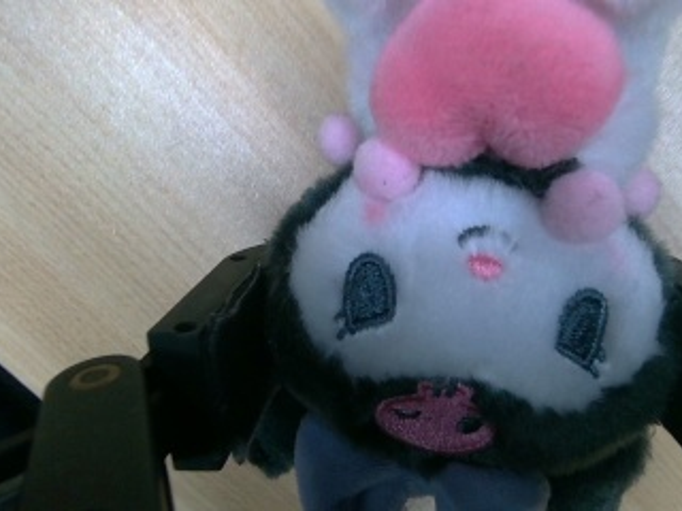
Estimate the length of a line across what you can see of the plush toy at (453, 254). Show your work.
True size ≈ 5.8 cm
Edge pixels: (270, 251), (662, 258)
Size in the image = √((662 - 270)² + (258 - 251)²) = 392 px
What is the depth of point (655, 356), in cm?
6.7
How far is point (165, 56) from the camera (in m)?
0.106
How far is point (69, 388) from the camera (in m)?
0.062
